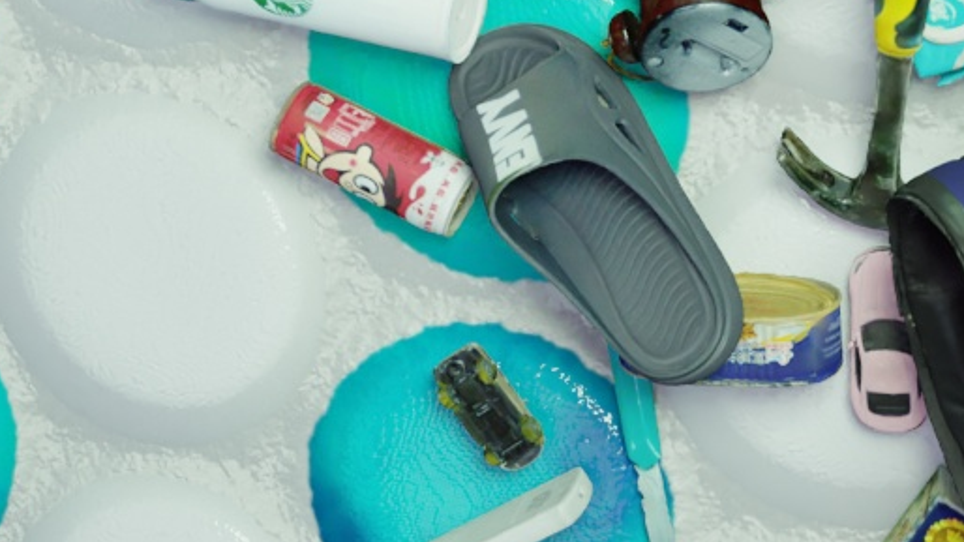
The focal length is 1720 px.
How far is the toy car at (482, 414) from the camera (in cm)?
116.0
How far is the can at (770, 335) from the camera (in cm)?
109.5
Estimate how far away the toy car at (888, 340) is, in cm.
109.4
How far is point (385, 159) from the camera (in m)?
1.11
